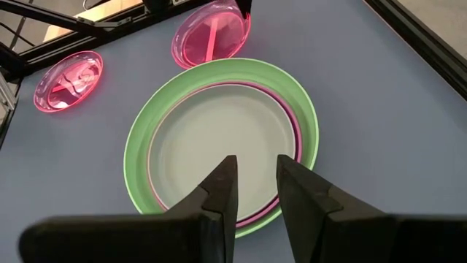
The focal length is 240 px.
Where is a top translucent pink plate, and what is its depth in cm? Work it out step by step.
Position in the image: (213, 32)
Edge pixels: (172, 42), (249, 21)
Apparent size = √((249 − 172)² + (42 − 21)²) = 80 px
Real size ≈ 15.6 cm
Depth = focal length × real size ÷ apparent size = 240 × 15.6 ÷ 80 = 46.8 cm
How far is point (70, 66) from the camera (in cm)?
53.0
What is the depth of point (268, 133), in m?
0.306
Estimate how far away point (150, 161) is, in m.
0.321
